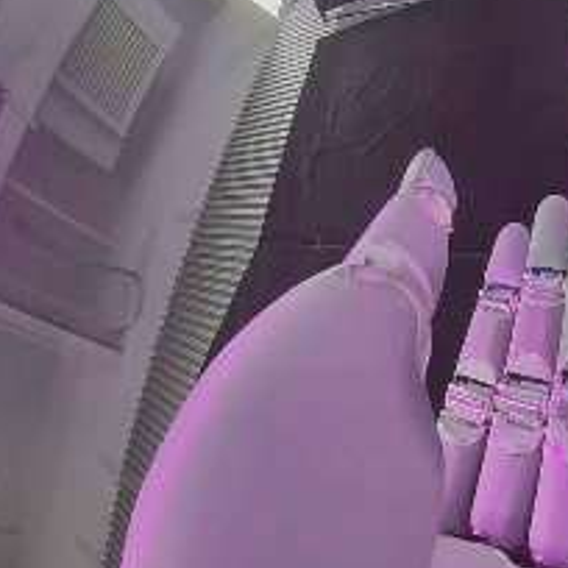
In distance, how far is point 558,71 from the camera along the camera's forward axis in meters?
0.71

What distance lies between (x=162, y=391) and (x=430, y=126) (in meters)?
1.14

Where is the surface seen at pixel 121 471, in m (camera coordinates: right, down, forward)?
(-0.674, 0.571, 1.412)

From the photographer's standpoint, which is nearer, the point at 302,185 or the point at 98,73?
the point at 302,185

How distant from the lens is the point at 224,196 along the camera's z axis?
153.6 cm

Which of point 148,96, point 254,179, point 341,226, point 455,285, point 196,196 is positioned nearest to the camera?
point 455,285

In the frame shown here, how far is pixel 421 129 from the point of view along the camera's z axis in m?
0.94

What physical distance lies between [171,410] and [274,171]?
75.3cm

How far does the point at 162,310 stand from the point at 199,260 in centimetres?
23.6

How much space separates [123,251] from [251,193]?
81.1 centimetres

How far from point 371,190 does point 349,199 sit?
0.07 meters

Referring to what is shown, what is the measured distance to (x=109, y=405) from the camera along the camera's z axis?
1.55 metres

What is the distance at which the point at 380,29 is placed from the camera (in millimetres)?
1229

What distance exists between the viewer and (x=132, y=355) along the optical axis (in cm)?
156.4

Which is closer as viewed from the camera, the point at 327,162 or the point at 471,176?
the point at 471,176

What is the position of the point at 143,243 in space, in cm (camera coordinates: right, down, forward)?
(-66.4, -15.3, 177.0)

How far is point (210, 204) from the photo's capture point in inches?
62.89

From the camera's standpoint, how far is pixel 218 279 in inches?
53.29

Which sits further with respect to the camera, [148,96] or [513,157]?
[148,96]

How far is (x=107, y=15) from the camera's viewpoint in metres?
1.79

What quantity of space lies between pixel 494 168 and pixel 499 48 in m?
0.34

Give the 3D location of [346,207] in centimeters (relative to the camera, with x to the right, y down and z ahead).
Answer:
(16.9, -17.1, 103.5)

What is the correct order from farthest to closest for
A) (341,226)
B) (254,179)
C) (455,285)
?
(254,179), (341,226), (455,285)
